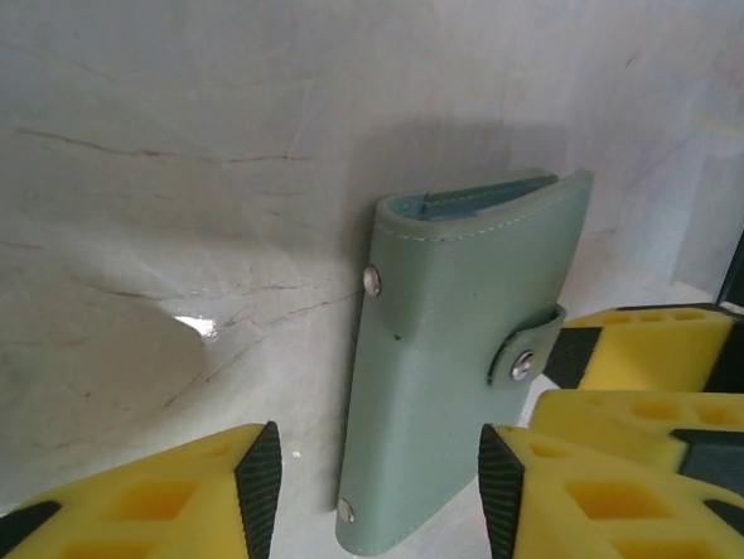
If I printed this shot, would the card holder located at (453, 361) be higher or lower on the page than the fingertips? Higher.
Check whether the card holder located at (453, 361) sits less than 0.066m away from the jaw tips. Yes.
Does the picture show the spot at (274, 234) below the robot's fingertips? No.
